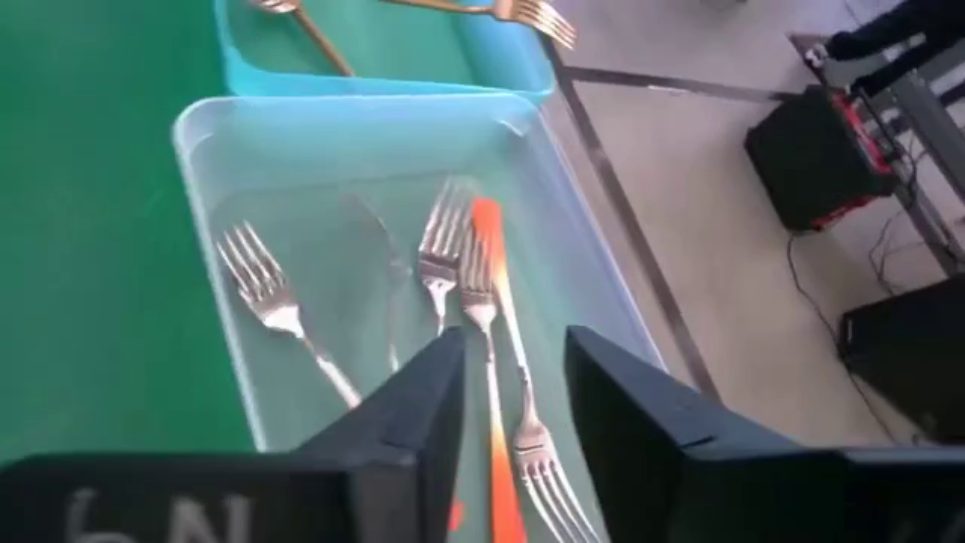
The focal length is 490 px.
forward gap from fingertips along the gripper's pointing direction to the handle seen at (326, 46):
25.1 centimetres
hand lateral shift for the handle seen at (326, 46):
Left: 11.1 centimetres
lens-to-silver fork seen at (450, 216) distance:
30.6 centimetres
EE vertical move in image to aim at the handle seen at (326, 46):
Up
